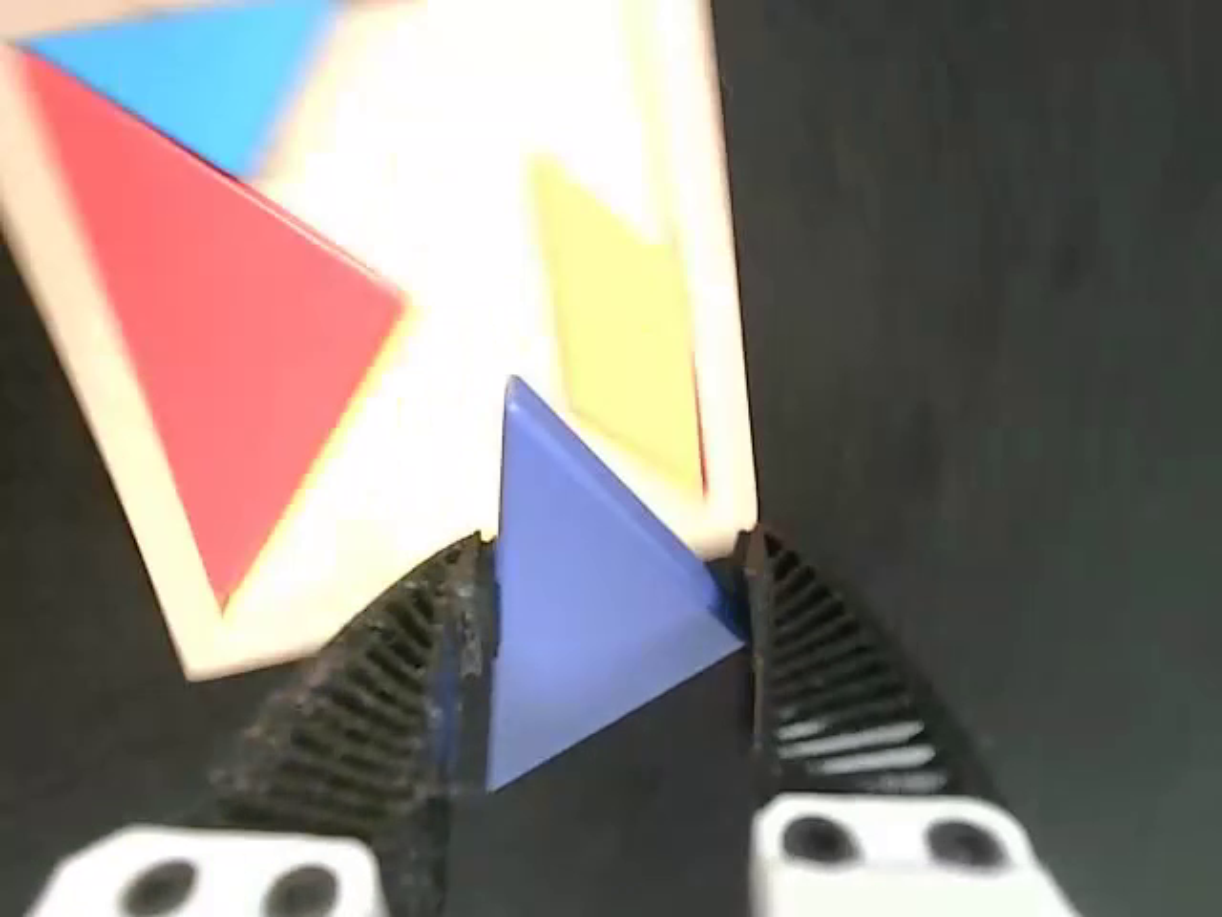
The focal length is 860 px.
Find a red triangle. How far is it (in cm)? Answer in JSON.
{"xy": [252, 323], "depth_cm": 15.7}
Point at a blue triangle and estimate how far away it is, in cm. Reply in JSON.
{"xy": [210, 75], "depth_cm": 14.1}
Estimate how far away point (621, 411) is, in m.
0.18
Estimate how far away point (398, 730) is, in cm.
9.1
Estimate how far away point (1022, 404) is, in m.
0.21
